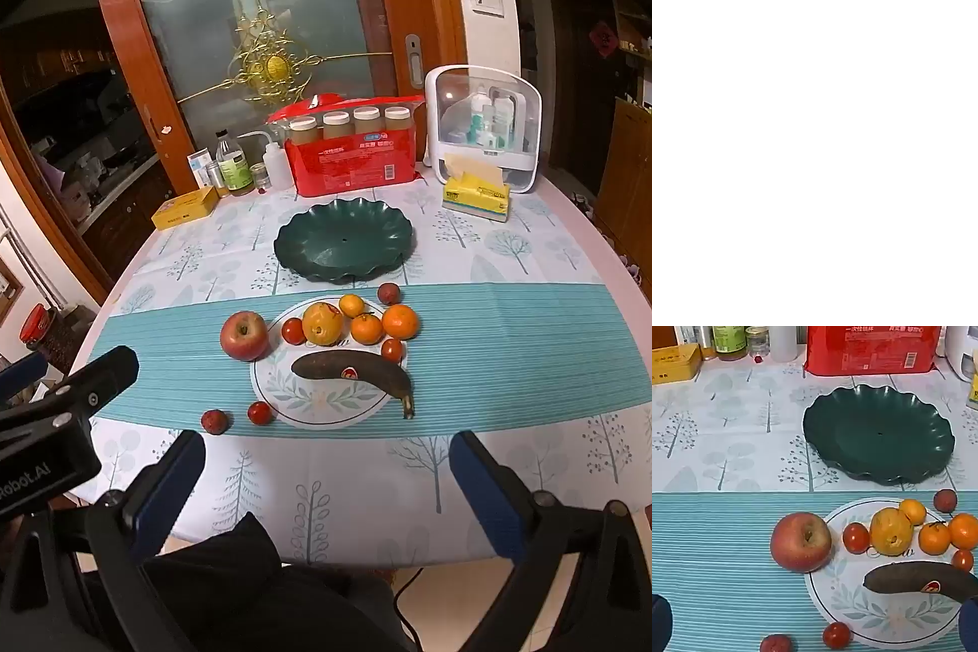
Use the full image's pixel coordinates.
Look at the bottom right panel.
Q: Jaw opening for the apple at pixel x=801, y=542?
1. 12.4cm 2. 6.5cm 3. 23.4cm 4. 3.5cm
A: 2
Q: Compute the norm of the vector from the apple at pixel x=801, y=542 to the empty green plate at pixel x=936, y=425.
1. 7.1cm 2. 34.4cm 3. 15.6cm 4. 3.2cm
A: 2
